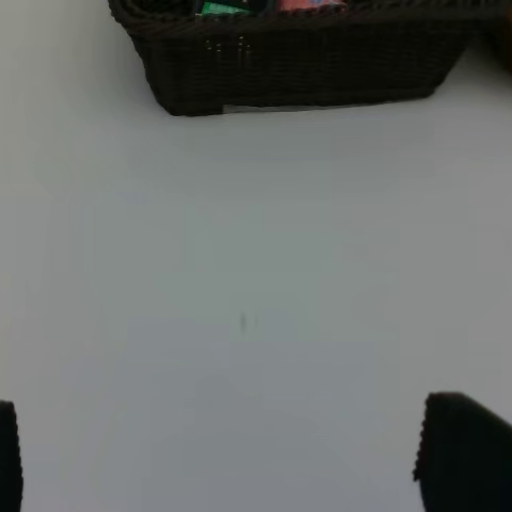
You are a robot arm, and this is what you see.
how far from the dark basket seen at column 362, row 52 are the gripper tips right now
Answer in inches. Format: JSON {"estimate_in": 16.9}
